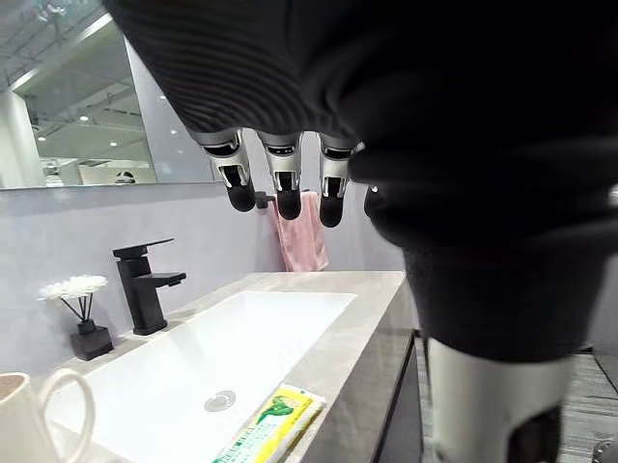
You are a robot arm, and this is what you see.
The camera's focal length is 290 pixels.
the cup at (30, 424)/the tube at (274, 424) farther from lens = The tube.
lens-to-point (314, 326) distance = 609 millimeters.
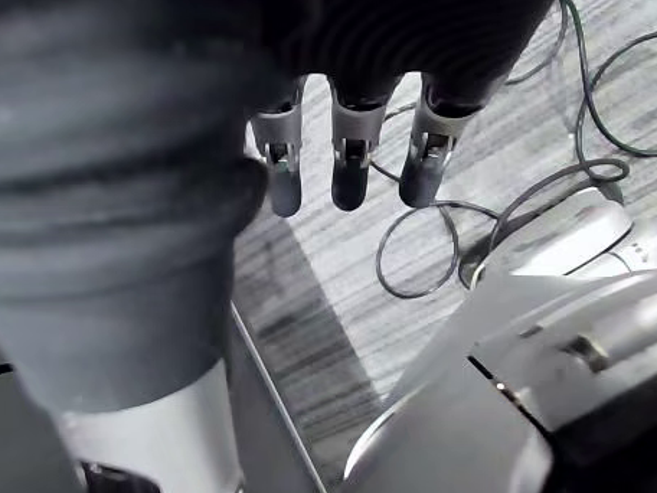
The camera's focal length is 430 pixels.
point (496, 82)/point (440, 143) farther from lens = Point (440, 143).
lens-to-point (628, 303) distance = 125 millimeters.
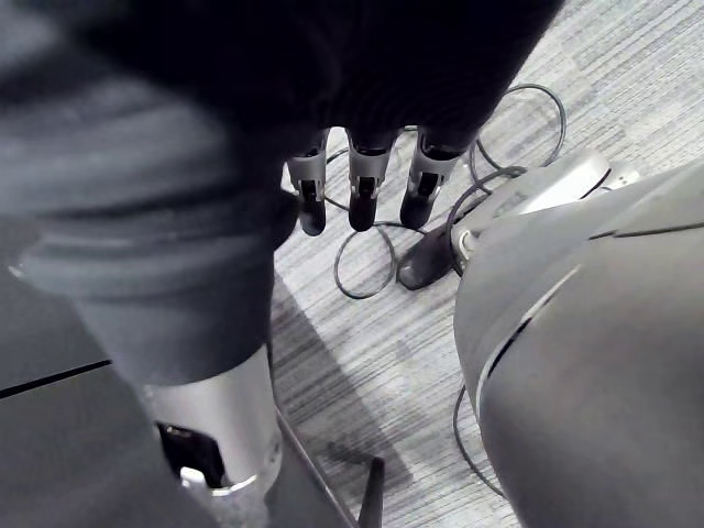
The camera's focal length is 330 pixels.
the grey floor at (363, 364)/point (308, 173) farther from lens = The grey floor at (363, 364).
lens-to-point (668, 224) distance = 91 millimeters.
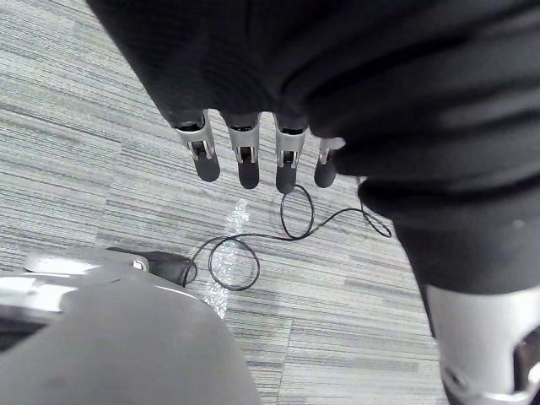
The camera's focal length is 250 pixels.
point (282, 322)/the grey striped floor at (76, 160) farther from lens = Point (282, 322).
lens-to-point (493, 351) distance = 68 millimeters.
